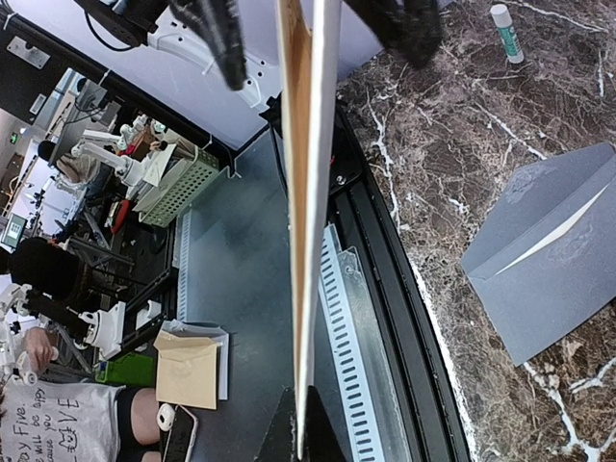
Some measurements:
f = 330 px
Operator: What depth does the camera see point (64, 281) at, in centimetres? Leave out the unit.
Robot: 201.1
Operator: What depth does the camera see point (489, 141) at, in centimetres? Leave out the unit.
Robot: 34.7
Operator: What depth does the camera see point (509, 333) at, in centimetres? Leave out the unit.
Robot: 25.8
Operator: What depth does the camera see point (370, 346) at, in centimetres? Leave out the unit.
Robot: 35.5
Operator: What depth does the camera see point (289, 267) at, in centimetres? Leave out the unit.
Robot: 49.2
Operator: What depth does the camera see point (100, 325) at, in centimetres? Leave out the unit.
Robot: 76.9
